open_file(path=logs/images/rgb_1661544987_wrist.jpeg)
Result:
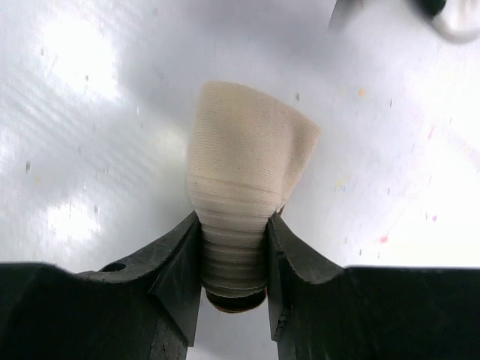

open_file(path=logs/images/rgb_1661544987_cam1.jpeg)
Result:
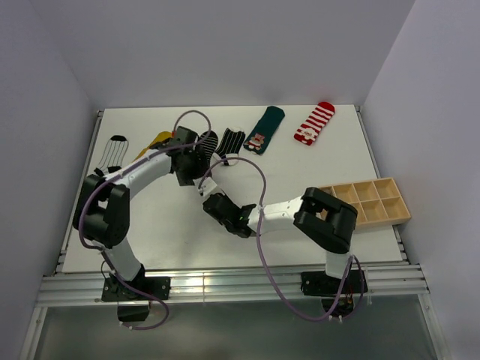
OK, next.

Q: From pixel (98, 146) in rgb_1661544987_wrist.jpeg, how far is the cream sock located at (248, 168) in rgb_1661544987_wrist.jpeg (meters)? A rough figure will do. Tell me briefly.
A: Straight line: 0.08 m.
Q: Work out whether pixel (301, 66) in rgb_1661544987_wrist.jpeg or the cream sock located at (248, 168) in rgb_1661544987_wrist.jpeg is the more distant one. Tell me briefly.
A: Pixel (301, 66) in rgb_1661544987_wrist.jpeg is deeper.
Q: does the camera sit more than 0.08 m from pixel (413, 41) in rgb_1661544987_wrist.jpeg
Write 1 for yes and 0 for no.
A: 1
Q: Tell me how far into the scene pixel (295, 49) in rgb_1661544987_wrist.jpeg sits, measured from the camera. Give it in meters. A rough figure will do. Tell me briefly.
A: Its depth is about 0.17 m.
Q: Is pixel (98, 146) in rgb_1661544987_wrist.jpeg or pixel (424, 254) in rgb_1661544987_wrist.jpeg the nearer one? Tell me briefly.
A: Pixel (98, 146) in rgb_1661544987_wrist.jpeg is nearer.
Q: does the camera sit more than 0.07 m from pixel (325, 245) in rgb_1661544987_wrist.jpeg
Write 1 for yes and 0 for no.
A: 1
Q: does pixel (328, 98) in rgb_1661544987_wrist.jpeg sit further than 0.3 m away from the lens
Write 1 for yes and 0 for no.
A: 0
